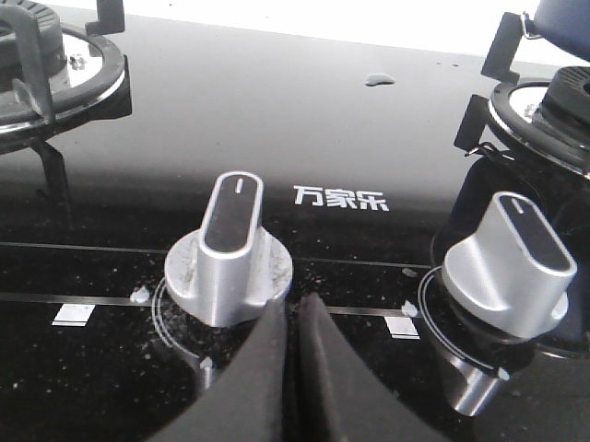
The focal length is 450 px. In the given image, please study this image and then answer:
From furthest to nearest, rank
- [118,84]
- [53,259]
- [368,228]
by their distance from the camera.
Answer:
[118,84] → [368,228] → [53,259]

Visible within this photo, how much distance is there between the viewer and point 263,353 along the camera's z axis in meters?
0.076

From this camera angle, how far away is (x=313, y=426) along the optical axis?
0.069 m

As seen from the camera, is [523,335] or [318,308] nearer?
[318,308]

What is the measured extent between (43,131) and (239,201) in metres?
0.151

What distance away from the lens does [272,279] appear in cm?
15.1

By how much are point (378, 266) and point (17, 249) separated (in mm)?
141

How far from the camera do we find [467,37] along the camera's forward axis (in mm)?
557

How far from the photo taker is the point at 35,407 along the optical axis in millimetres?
127

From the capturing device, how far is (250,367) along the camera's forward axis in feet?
0.233

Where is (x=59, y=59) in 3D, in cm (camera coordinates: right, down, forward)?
(-15.2, -9.2, 29.6)

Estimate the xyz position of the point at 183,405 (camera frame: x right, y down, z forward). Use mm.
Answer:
(-32, 59, 132)

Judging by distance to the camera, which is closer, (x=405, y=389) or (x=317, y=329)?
(x=317, y=329)

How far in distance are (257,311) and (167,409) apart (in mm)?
37

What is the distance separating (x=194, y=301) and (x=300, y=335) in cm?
6.0

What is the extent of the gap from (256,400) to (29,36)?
0.214 meters

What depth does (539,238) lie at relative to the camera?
14.9 centimetres

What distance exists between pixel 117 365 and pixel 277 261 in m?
0.059

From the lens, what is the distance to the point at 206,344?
146 millimetres

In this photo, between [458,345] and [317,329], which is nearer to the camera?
[317,329]

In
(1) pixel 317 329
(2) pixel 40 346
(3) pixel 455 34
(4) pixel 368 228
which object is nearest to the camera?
(1) pixel 317 329

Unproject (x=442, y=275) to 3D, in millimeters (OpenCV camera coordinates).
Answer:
(55, 28, 173)

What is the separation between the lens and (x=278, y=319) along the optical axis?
92 millimetres
